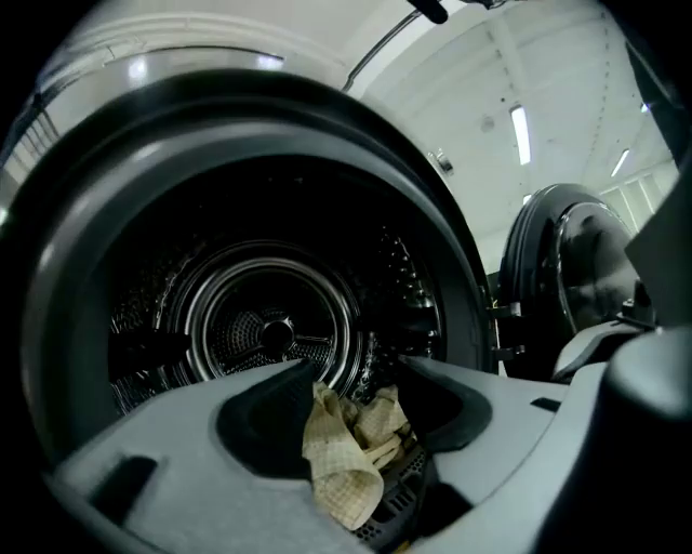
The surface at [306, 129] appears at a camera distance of 7.6 cm.
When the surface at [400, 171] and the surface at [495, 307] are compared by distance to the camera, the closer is the surface at [400, 171].
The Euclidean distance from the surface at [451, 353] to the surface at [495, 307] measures 11.0 cm.
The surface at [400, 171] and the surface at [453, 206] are 10.4 cm apart.
